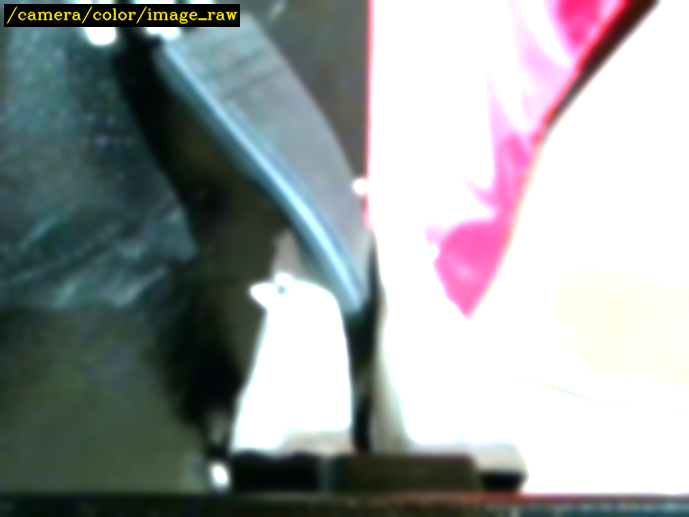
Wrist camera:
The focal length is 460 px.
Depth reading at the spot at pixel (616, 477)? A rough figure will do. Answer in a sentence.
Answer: The distance between the lens and the spot at pixel (616, 477) is 51 cm.
